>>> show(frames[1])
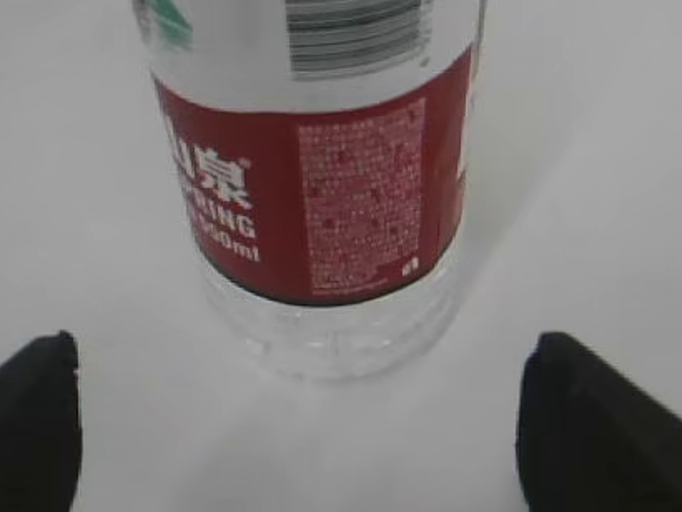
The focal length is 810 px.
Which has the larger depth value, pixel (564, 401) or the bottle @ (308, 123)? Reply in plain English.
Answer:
the bottle @ (308, 123)
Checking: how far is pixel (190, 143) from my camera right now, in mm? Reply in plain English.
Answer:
About 140 millimeters.
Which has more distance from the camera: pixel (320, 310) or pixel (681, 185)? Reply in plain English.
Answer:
Pixel (681, 185) lies farther out.
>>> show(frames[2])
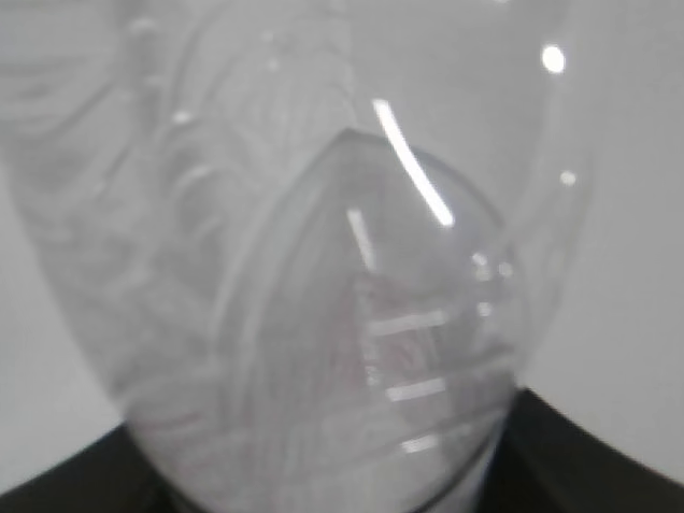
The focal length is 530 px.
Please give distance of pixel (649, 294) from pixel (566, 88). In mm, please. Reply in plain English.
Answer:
They're about 150 millimeters apart.
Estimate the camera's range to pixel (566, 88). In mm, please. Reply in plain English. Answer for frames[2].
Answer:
Estimated at 362 millimeters.
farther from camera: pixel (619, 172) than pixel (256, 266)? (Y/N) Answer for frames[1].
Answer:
Y.
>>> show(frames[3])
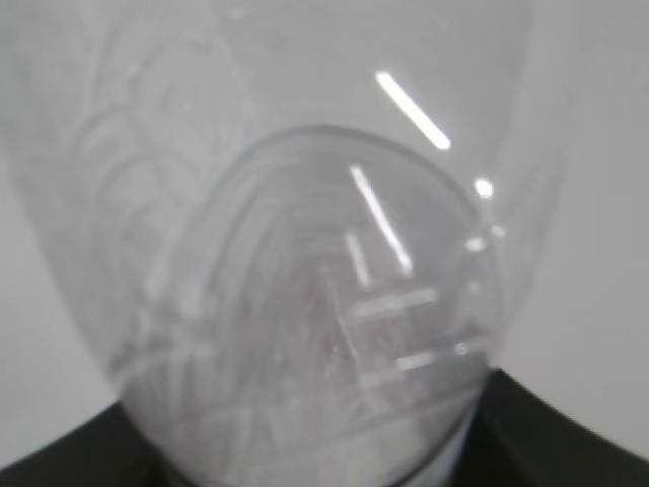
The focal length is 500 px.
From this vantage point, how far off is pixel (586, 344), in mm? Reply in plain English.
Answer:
Maybe 329 millimeters.
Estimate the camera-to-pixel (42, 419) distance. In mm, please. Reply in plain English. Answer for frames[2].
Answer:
That's 320 millimeters.
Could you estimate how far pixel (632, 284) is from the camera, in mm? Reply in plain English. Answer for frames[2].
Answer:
It's roughly 360 millimeters from the lens.
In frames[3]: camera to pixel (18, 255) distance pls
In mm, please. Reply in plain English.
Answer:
Maybe 292 millimeters.
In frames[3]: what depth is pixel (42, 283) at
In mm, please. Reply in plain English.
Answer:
Close to 305 millimeters.
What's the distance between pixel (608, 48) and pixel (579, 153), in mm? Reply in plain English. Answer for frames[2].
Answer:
I get 74 millimeters.
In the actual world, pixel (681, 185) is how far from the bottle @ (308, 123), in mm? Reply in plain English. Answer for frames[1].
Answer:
Approximately 142 millimeters.
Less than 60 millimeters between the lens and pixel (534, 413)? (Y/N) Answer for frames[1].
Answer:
N.
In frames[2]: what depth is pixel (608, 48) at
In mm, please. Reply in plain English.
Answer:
Somewhere near 357 millimeters.
